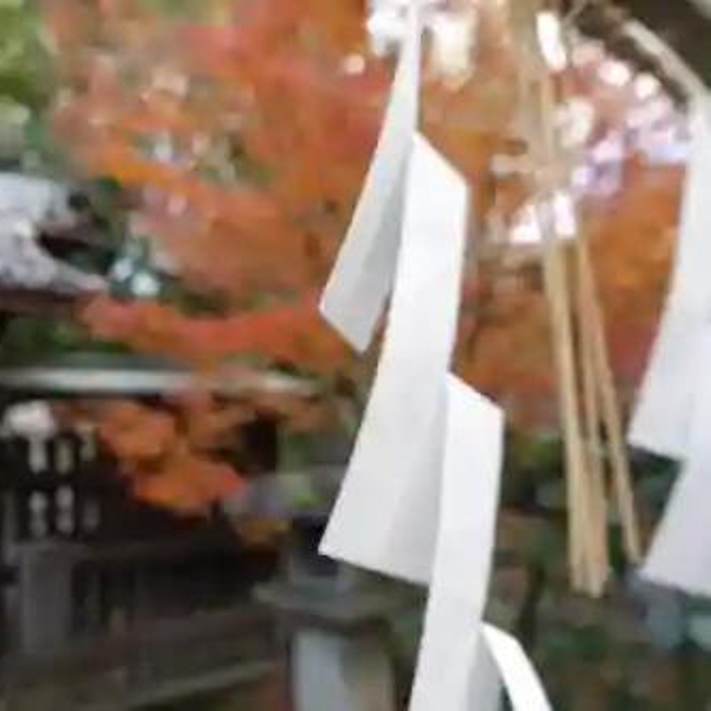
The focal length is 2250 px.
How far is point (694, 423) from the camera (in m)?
0.897
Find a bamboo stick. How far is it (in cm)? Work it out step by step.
Position in the image: (592, 445)
Endpoints: (579, 235), (601, 594)
Size in pixels = √((601 − 579)² + (594 − 235)²) = 360 px
True size ≈ 13.7 cm
Distance = focal length × true size ÷ size in pixels = 2250 × 13.7 ÷ 360 = 85.6 cm
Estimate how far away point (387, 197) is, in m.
0.864
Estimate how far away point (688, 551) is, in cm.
88.3
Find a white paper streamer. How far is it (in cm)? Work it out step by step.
Position in the image: (406, 389)
Endpoints: (381, 569), (440, 159)
Size in pixels = √((440 − 381)² + (569 − 159)²) = 414 px
True size ≈ 15.3 cm
Distance = focal length × true size ÷ size in pixels = 2250 × 15.3 ÷ 414 = 83.2 cm
